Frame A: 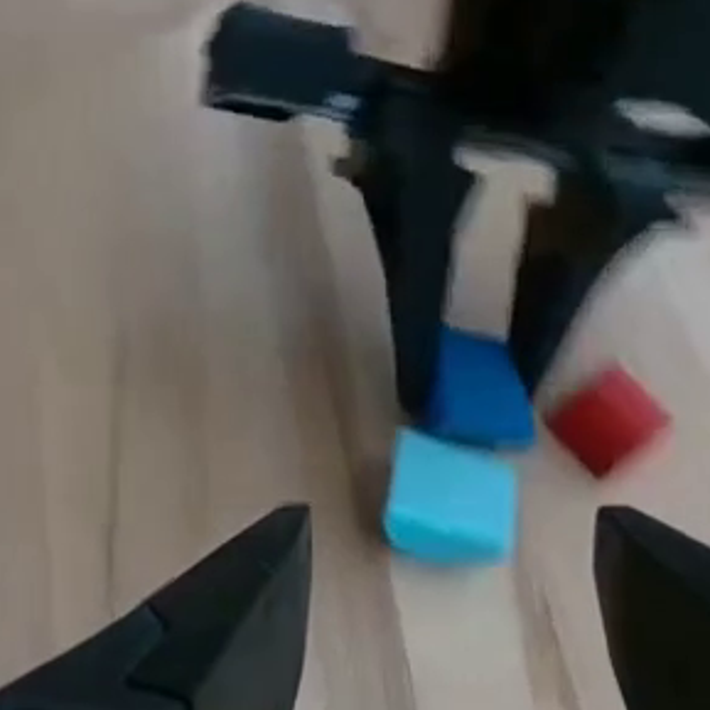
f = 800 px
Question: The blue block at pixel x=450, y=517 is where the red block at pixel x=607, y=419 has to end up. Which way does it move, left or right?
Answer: left

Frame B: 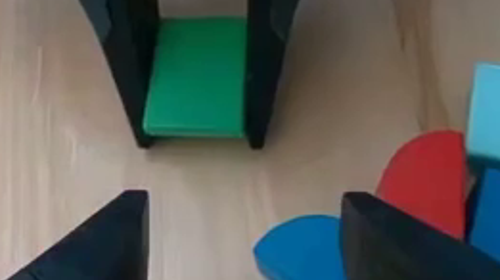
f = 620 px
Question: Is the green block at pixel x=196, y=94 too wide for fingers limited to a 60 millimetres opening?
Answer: Nope.

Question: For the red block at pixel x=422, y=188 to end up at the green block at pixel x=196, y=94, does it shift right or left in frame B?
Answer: left

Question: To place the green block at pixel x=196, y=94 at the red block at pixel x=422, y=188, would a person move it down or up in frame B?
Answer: down

